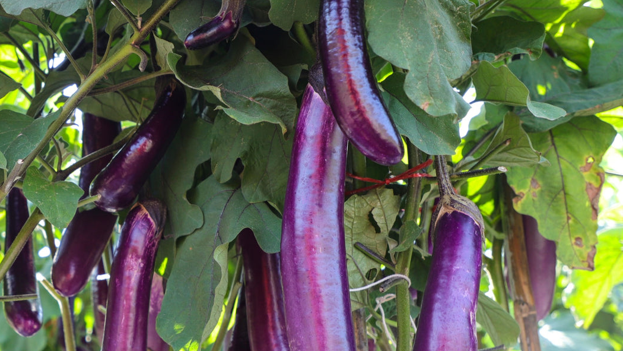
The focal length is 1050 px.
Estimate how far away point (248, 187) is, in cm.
78.1
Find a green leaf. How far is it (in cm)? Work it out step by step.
Location: (209, 261)
Opposite edges: (171, 344), (241, 193)
Apparent size = √((241 − 171)² + (344 − 193)²) = 166 px
True size ≈ 12.3 cm
Distance = focal length × true size / apparent size = 1050 × 12.3 / 166 = 77.8 cm
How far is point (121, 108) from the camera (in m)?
0.92
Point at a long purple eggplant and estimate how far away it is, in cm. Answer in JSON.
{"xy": [320, 280], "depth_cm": 64.1}
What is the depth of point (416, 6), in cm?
66.5
